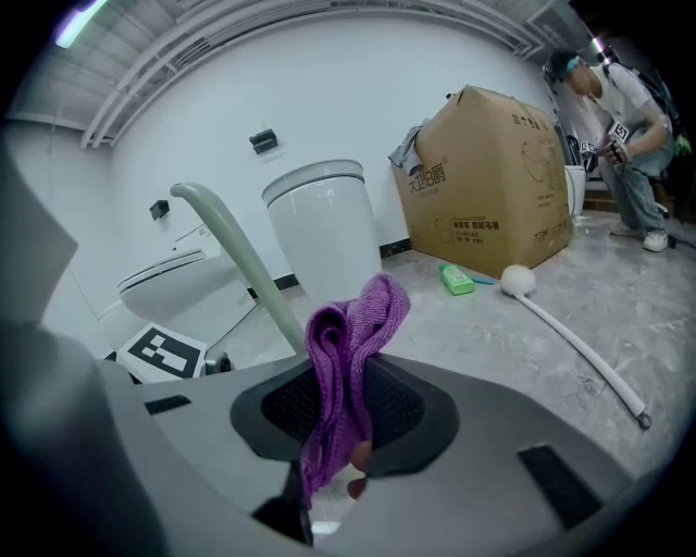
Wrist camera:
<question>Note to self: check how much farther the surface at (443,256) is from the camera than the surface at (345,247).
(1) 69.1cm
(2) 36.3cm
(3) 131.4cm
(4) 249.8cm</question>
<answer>2</answer>
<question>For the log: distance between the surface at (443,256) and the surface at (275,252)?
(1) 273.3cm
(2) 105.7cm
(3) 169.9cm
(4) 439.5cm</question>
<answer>2</answer>
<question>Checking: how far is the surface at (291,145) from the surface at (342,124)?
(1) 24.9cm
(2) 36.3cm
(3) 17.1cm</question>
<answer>2</answer>
